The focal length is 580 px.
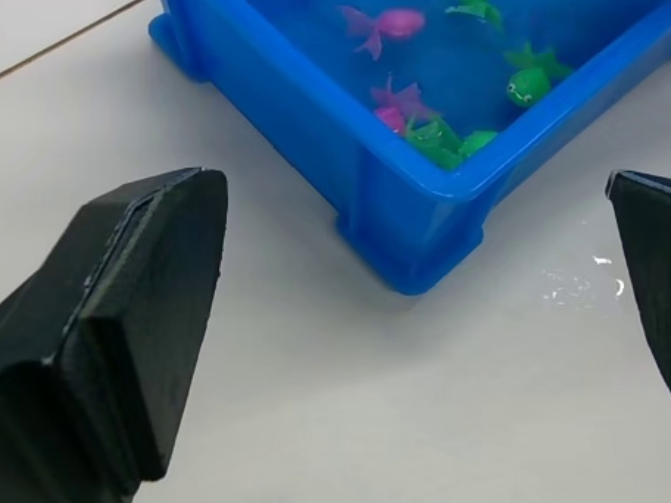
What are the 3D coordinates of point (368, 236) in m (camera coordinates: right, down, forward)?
(0.013, -0.006, 0.222)

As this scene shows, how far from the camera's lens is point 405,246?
20.6 centimetres

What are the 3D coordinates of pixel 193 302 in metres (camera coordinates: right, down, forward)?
(-0.020, 0.007, 0.084)

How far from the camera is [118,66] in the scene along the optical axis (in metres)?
0.286

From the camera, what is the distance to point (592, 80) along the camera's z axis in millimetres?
185

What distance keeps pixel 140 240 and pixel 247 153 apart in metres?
0.200

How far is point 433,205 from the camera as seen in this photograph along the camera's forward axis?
0.556 ft

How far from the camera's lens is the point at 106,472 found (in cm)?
6.8

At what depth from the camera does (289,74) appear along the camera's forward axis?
17.5cm

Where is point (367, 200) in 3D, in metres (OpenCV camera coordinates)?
(0.011, -0.018, 0.204)

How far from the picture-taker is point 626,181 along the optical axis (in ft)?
0.291

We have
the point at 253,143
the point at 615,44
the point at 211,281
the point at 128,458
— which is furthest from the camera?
the point at 253,143

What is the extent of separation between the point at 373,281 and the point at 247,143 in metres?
0.086

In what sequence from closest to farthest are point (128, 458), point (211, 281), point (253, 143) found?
point (128, 458)
point (211, 281)
point (253, 143)

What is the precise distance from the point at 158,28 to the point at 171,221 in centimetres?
24.2

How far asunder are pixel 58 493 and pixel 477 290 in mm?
201

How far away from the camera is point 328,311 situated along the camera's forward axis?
0.238m

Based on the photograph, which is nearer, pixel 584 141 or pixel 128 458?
pixel 128 458

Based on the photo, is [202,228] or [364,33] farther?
[364,33]

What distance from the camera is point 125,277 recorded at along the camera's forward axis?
6.4 centimetres

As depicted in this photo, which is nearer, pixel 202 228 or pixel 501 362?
pixel 202 228

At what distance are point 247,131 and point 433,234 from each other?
115 millimetres

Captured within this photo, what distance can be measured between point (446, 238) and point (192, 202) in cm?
14.2
